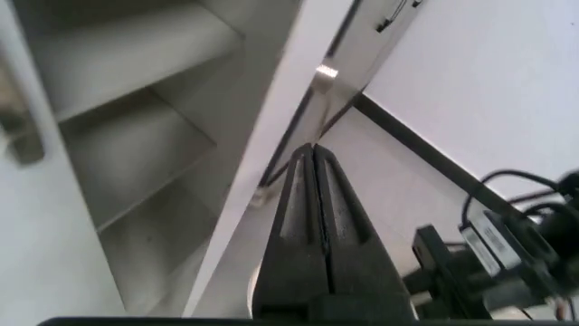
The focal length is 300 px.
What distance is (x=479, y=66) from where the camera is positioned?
3.220 feet

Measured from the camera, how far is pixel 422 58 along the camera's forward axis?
1.05 m

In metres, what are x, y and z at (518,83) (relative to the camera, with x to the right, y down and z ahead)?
(0.754, -0.267, 0.943)

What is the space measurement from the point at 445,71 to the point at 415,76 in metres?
0.10

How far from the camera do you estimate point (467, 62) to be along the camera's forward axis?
992mm

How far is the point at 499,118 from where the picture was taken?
3.354 ft

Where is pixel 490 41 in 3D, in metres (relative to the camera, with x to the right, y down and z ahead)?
(0.652, -0.399, 0.929)

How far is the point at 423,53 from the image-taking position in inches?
40.84

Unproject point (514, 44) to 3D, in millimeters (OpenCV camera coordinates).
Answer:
(706, -376, 900)

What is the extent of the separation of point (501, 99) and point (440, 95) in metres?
0.19

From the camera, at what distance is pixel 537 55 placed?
0.88 meters

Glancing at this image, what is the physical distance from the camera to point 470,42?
956mm

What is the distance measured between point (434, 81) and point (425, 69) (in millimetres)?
59

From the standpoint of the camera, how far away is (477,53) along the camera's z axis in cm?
96.3

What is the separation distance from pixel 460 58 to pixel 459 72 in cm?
5.0

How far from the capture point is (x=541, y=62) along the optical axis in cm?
88.0
